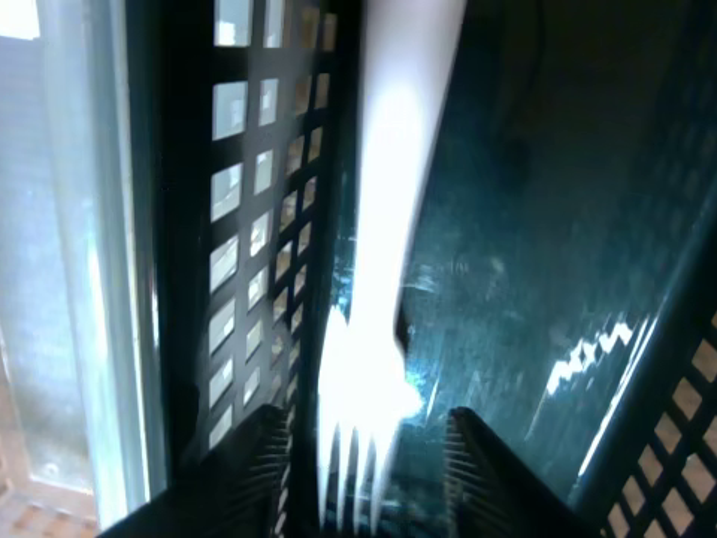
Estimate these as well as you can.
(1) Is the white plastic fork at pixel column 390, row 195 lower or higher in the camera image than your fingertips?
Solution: In the camera image, the white plastic fork at pixel column 390, row 195 appears higher than the fingertips.
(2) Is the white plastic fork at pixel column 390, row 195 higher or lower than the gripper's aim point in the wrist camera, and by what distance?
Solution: Should be 3.3 cm up.
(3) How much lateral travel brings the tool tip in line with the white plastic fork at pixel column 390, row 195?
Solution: Estimate: 0.7 cm right.
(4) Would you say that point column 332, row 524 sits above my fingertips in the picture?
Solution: No.
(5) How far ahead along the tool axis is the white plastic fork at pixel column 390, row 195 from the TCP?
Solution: 5.9 cm in the pointing direction.
